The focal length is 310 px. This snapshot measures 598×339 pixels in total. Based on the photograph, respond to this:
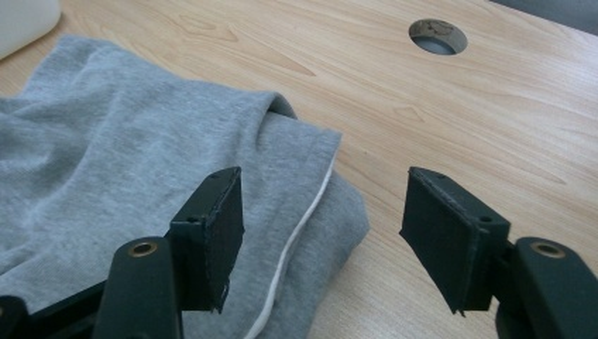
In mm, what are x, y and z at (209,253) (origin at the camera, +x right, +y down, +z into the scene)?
(-19, 18, 66)

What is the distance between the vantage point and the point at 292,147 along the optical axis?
13.7 centimetres

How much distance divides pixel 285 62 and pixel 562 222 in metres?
0.205

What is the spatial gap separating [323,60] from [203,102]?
120 mm

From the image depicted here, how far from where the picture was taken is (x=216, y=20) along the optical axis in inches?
10.22

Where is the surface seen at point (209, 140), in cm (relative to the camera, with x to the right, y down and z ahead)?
(-4.1, -1.3, 14.0)

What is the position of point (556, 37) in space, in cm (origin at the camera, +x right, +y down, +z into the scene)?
(22.6, -11.5, 26.6)

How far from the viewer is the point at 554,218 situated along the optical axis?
0.175m

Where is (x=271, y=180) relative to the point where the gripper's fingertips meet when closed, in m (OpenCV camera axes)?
(-0.020, -0.002, 0.018)

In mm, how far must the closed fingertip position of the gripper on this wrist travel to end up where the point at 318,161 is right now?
21

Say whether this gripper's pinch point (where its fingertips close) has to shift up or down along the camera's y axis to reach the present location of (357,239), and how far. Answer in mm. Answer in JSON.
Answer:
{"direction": "down", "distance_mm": 24}

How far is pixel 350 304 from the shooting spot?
0.147 m

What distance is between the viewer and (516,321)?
61mm

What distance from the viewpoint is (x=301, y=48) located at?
244mm

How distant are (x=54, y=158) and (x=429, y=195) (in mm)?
154

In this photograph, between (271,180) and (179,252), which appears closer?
(179,252)

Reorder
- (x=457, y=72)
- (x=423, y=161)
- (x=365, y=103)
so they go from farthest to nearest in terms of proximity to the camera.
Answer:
(x=457, y=72)
(x=365, y=103)
(x=423, y=161)

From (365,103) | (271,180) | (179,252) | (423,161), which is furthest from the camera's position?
(365,103)

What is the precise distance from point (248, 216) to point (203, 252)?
58mm

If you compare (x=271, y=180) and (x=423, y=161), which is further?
(x=423, y=161)

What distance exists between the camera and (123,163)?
135mm

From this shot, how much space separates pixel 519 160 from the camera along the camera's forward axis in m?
0.196

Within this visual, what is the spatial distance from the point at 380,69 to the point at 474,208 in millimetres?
183

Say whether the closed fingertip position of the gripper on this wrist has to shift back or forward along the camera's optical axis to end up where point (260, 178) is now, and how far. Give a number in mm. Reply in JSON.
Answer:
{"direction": "forward", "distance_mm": 18}

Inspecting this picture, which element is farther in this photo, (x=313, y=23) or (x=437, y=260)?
(x=313, y=23)

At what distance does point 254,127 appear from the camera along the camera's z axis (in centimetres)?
13.9

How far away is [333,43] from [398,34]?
58mm
